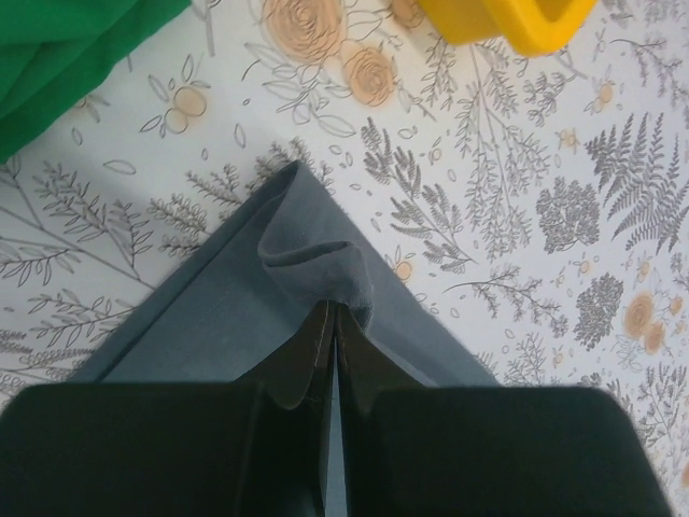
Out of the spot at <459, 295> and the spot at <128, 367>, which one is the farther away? The spot at <459, 295> is deeper.
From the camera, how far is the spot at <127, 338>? I'd say 18.1 centimetres.
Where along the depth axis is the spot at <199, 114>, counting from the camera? Its depth is about 17.8 centimetres.
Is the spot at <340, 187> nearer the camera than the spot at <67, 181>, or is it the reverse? The spot at <67, 181> is closer.
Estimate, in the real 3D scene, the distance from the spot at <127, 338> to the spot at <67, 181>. Roughly 6.8 centimetres.
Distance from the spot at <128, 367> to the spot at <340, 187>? 12.9 centimetres or so.
